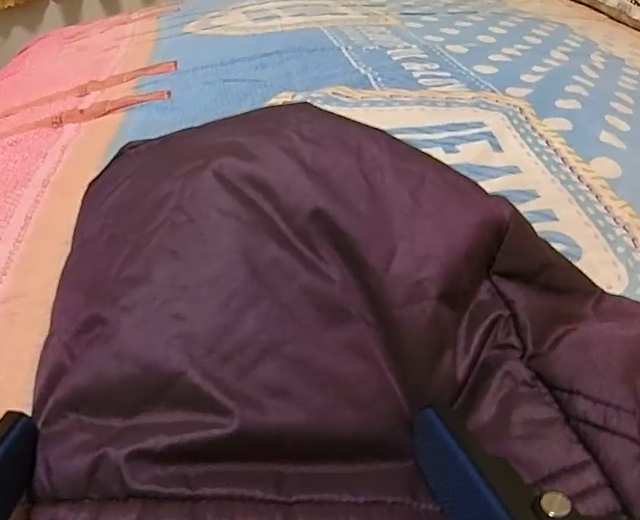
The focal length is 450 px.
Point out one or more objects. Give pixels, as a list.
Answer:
- purple jacket (279, 315)

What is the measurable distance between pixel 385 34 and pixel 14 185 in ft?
1.587

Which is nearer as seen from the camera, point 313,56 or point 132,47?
point 313,56

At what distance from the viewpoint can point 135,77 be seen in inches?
18.95

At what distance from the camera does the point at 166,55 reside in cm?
53.6

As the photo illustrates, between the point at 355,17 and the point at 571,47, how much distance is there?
341 millimetres

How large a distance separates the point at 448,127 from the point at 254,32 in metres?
0.384

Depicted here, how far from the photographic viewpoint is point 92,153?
349 millimetres

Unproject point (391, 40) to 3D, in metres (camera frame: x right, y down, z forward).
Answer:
(0.103, -0.278, 0.519)

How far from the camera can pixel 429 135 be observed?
329 millimetres

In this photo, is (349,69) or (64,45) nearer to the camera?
(349,69)

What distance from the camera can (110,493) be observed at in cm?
8.7

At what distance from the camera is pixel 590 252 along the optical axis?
0.228 metres

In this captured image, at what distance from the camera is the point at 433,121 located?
34.7 centimetres

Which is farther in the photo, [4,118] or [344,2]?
[344,2]

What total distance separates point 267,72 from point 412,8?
1.280 feet

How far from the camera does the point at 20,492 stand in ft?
0.261

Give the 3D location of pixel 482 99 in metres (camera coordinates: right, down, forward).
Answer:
(0.157, -0.148, 0.379)
